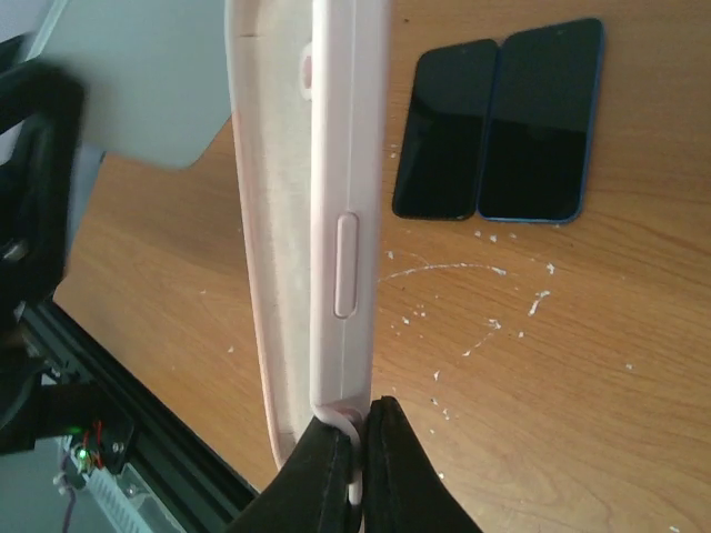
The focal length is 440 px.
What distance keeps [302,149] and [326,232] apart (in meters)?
0.062

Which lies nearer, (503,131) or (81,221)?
(503,131)

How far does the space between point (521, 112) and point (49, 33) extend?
0.287 meters

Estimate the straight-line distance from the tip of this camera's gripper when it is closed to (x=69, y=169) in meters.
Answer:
0.130

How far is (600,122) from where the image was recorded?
0.958 feet

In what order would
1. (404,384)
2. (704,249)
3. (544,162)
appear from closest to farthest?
(704,249) < (544,162) < (404,384)

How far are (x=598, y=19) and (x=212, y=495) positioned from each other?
0.516m

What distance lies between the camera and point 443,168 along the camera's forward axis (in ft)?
1.123

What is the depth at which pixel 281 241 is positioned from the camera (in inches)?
5.24

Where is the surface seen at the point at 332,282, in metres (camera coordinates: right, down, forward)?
(-0.004, 0.003, 0.069)

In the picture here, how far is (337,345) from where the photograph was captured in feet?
0.235

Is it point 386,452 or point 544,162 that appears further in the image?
point 544,162

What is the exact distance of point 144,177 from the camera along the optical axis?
0.601 m

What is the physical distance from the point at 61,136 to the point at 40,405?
1.540 feet

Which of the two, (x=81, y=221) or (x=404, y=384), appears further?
(x=81, y=221)

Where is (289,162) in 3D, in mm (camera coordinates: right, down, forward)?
(-19, -29, 124)

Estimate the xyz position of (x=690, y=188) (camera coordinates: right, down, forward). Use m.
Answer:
(0.201, -0.046, 0.257)

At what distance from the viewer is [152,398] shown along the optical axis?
50.3 cm

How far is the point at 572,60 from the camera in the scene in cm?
30.1

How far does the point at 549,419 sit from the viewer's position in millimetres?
275

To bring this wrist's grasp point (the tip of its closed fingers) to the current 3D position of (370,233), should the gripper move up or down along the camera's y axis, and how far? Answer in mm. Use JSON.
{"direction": "up", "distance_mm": 37}

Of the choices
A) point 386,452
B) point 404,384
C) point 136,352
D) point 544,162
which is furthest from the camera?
point 136,352

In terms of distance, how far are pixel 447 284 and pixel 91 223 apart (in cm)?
58.4

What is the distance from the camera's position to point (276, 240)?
13.3 cm

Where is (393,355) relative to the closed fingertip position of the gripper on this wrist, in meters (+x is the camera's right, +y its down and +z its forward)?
(0.029, 0.039, 0.247)

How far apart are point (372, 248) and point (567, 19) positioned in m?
0.342

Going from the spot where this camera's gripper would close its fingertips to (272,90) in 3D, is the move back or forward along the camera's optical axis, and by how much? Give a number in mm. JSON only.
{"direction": "forward", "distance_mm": 22}
